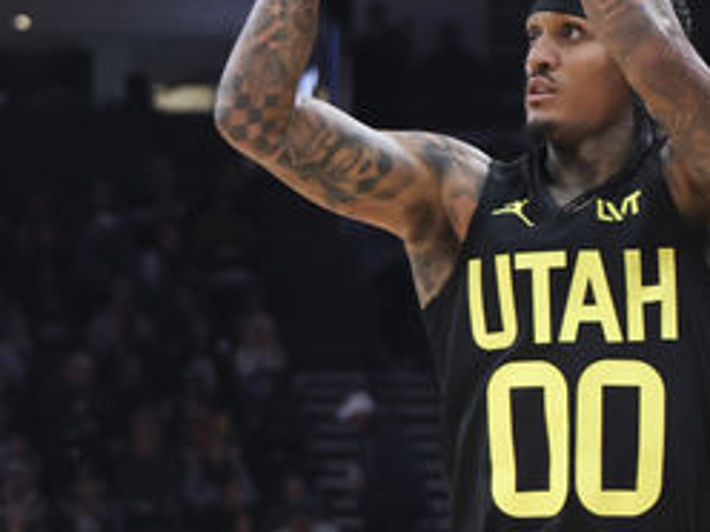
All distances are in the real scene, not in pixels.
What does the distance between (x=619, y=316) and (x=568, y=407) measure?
17 cm

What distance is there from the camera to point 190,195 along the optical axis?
21.7 m

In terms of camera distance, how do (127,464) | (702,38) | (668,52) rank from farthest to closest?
1. (702,38)
2. (127,464)
3. (668,52)

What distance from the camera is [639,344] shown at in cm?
420

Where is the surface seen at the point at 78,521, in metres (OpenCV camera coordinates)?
(-1.63, 1.51, 16.16)

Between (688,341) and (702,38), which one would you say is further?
(702,38)

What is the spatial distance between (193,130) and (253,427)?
483 cm

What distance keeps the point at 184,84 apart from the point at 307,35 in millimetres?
17924

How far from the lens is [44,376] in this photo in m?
18.0

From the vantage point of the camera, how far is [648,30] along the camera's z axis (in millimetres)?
4056

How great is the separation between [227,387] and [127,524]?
79.7 inches

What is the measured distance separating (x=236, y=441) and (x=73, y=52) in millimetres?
5521

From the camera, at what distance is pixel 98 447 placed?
1745 centimetres

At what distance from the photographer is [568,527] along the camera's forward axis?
4135 millimetres

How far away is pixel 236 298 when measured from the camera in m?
20.1

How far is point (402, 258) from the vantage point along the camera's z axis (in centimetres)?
2076

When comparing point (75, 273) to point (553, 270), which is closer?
point (553, 270)

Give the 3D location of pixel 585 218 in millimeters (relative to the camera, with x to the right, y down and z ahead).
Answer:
(364, -74, 4294)

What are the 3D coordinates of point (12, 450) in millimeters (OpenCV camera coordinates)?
(-2109, 1137, 16913)

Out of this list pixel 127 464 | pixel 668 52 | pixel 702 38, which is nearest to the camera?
pixel 668 52

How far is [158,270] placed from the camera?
1996 centimetres

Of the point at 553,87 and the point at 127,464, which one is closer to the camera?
the point at 553,87

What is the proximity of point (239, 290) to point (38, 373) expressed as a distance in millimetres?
2465
